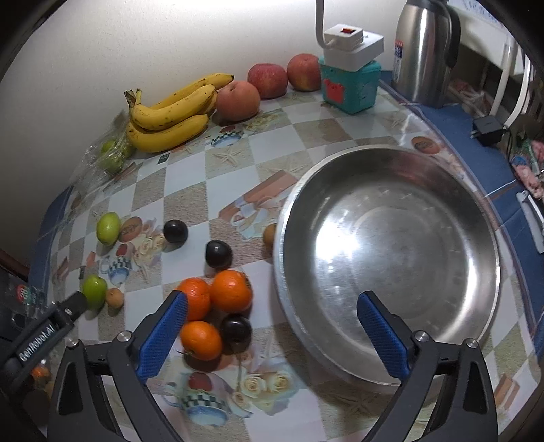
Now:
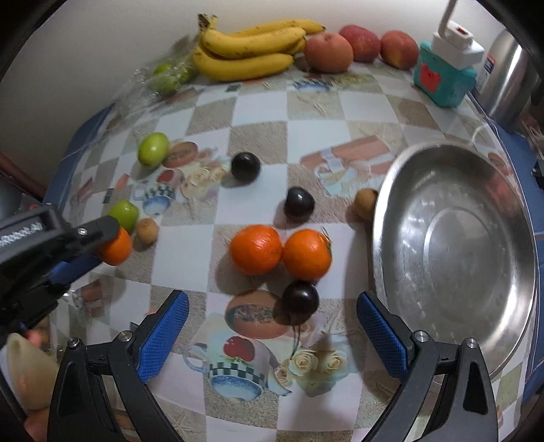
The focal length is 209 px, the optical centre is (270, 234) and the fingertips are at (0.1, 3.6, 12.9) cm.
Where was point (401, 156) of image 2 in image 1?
[299, 182]
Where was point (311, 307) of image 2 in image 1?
[245, 336]
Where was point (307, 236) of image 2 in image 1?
[225, 275]
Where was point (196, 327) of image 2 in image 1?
[165, 370]
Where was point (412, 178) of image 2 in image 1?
[319, 199]
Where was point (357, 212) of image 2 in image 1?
[268, 247]
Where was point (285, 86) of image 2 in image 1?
[203, 146]
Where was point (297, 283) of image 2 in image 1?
[229, 318]
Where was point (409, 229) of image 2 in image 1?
[327, 246]
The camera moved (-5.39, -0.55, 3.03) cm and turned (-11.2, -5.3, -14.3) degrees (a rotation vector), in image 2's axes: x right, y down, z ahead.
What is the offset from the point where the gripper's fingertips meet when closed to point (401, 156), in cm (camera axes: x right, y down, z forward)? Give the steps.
Match in image 1: (299, 182)
Lens distortion: too large to triangulate
Depth by eye ≈ 14.1 cm
Right of the camera ≈ 10.9 cm
Down from the camera ≈ -6.5 cm
From the fingertips = (right, down, depth) - fingertips = (10.9, -6.5, 14.1) - (0.1, 3.6, 12.9) = (10.8, -10.1, 1.2) cm
Between the fingers? no
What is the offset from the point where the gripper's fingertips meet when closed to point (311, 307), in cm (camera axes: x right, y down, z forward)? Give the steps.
Match in image 1: (245, 336)
Lens distortion: too large to triangulate
Depth by eye ≈ 13.7 cm
Right of the camera ≈ 2.8 cm
Down from the camera ≈ 5.1 cm
From the fingertips = (right, down, depth) - fingertips = (2.8, 5.1, 13.7) - (0.1, 3.6, 12.9) = (2.7, 1.5, 0.8) cm
Between the fingers? maybe
